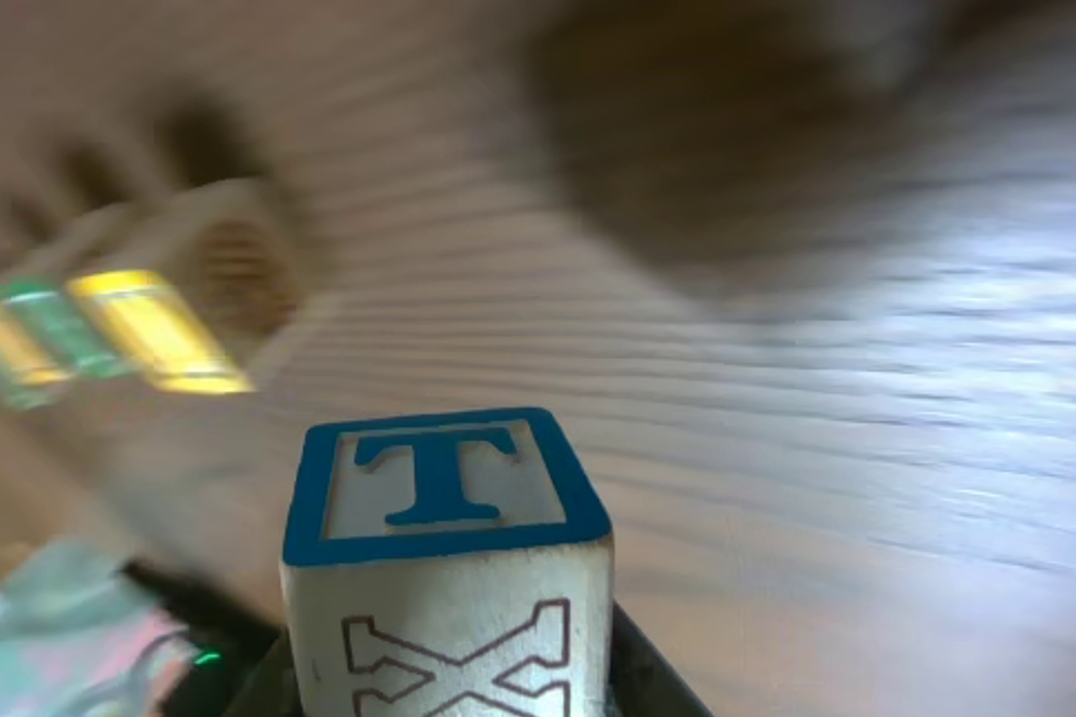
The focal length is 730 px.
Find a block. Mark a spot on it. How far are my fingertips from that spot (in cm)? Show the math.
Where the fingertips would meet: at (430, 663), depth ~ 9.5 cm
Block: at (446, 555), depth ~ 6.4 cm
Ahead = object depth - fingertip depth = 6.4 - 9.5 = -3.1 cm
Right of the fingertips ~ 0.1 cm
Down from the fingertips ~ -2.1 cm
Total distance = sqrt(ahead**2 + right**2 + down**2) = sqrt((-3.1)**2 + 0.1**2 + (-2.1)**2) = 3.7 cm
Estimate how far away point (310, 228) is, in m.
0.137
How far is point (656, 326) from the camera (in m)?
0.107
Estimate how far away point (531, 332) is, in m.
0.124
